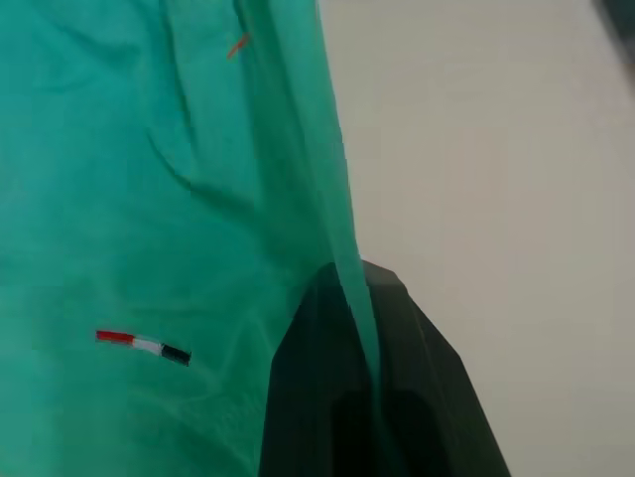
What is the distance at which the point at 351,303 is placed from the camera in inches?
2.80

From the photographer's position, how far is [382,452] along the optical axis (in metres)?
0.06

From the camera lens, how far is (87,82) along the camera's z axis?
0.15 meters

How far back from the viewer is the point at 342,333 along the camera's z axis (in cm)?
6.7

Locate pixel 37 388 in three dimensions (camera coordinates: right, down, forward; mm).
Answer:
(-104, 55, 143)

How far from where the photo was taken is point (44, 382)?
143 mm

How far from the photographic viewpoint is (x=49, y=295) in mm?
146

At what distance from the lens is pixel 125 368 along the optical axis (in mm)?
136

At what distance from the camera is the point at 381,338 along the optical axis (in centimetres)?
6.5

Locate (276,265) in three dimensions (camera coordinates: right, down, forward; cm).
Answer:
(-1.2, 0.7, 11.4)

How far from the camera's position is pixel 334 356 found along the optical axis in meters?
0.06
